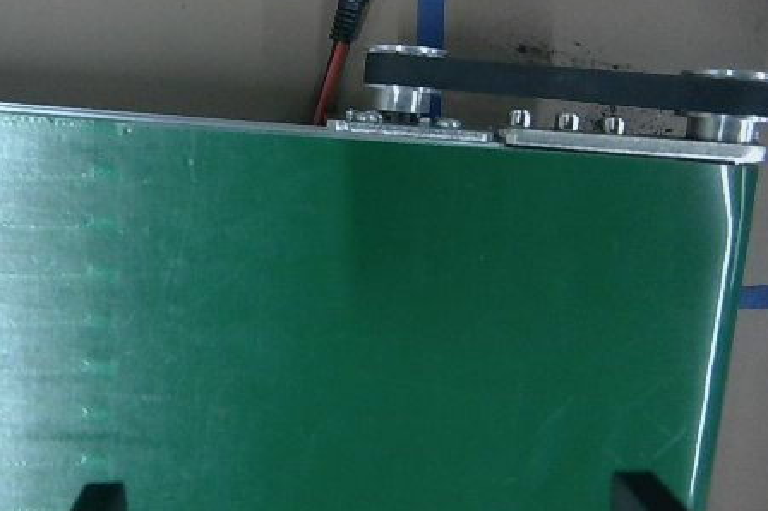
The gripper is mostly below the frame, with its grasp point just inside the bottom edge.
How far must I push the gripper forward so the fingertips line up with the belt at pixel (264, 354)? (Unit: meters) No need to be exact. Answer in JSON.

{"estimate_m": 0.08}

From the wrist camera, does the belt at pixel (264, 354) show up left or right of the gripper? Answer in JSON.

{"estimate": "left"}

